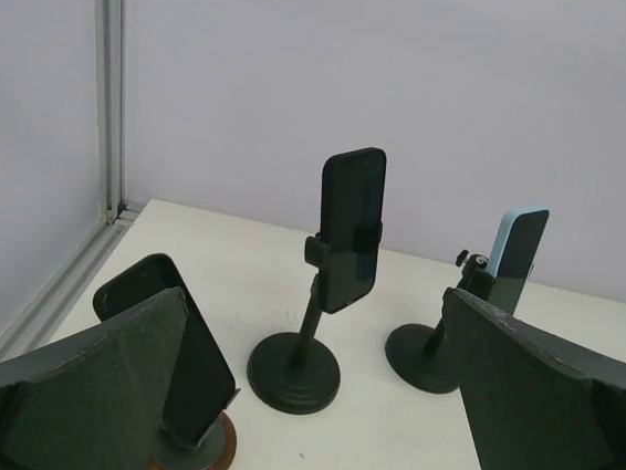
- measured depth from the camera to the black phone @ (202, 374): 37.2 centimeters
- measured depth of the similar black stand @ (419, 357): 56.7 centimeters
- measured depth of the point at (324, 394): 49.1 centimeters
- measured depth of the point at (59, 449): 7.7 centimeters
